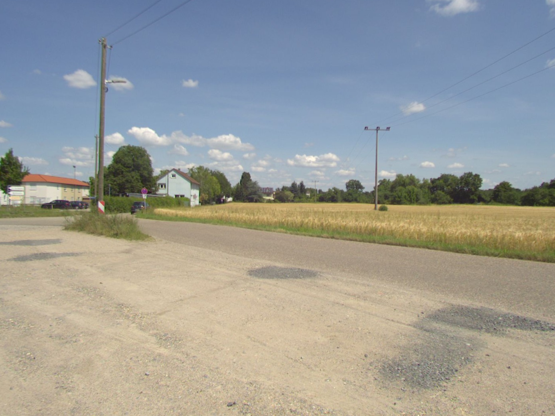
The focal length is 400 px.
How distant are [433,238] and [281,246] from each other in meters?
5.16

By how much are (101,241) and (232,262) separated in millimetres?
6832

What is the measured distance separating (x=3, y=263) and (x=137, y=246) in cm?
371

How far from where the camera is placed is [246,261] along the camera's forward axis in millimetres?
9315

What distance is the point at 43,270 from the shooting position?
831 centimetres

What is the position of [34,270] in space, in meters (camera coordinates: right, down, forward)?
(-5.03, 1.25, 8.38)

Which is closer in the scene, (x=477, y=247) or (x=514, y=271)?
(x=514, y=271)

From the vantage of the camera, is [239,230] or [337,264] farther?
[239,230]

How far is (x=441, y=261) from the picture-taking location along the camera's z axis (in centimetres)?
886

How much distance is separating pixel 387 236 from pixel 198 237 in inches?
263

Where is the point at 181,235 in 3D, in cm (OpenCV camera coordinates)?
(-366, 104, 1532)

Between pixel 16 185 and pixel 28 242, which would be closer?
pixel 28 242

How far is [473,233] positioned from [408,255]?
3370 mm

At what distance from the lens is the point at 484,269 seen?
780cm

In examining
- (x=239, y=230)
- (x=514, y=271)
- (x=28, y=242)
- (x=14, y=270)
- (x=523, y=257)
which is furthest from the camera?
(x=239, y=230)

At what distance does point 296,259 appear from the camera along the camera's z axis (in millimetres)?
9418

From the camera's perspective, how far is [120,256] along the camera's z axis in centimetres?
1042

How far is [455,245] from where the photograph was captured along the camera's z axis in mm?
11188

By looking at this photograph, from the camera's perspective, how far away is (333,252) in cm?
1044

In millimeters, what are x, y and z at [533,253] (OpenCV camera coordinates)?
(5997, 1033, 9228)

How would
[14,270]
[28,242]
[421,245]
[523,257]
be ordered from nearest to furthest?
[14,270] < [523,257] < [421,245] < [28,242]

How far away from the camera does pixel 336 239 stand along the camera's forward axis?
1423 cm

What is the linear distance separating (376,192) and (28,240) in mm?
51674
